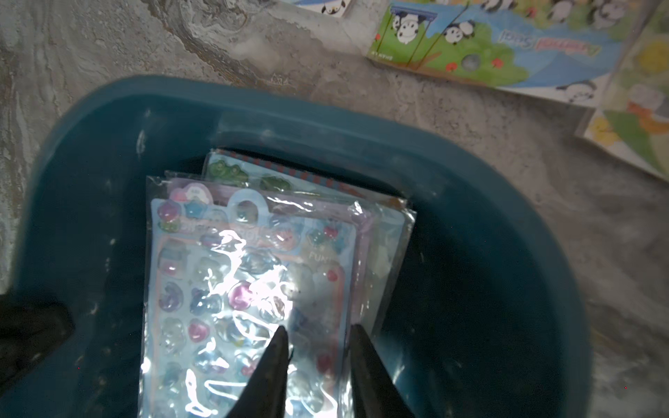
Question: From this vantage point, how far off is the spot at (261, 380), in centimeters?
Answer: approx. 6.7 cm

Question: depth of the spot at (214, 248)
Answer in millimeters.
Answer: approx. 98 mm

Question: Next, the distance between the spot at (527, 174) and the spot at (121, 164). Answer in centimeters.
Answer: approx. 17.2 cm

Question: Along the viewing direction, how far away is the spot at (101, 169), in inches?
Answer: approx. 3.6 in

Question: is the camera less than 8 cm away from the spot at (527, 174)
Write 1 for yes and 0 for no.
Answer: 0

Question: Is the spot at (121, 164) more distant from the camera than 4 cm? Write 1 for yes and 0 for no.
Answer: 1

